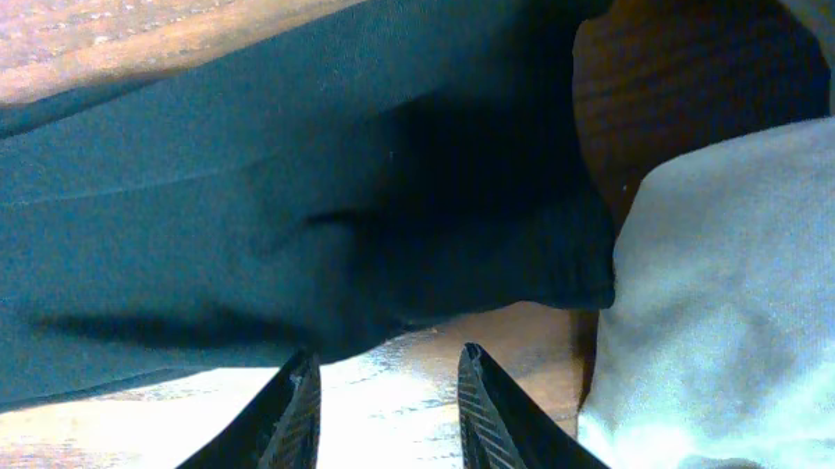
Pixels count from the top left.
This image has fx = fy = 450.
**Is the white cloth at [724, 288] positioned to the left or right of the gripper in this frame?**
right

